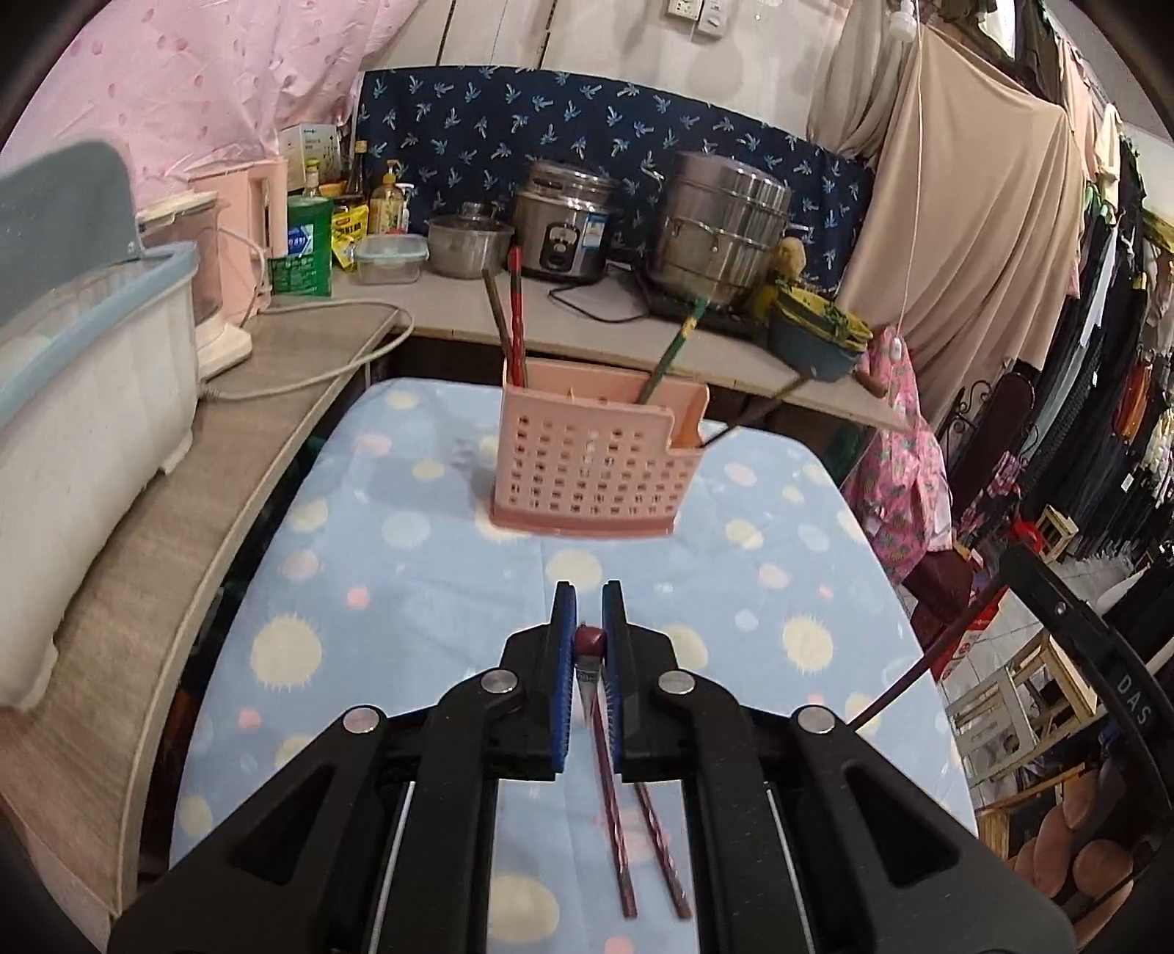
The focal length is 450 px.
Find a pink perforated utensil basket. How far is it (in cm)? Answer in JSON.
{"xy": [588, 461], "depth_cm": 38.1}
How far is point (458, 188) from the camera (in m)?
1.01
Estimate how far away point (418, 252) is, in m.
0.74
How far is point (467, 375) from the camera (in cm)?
73.1
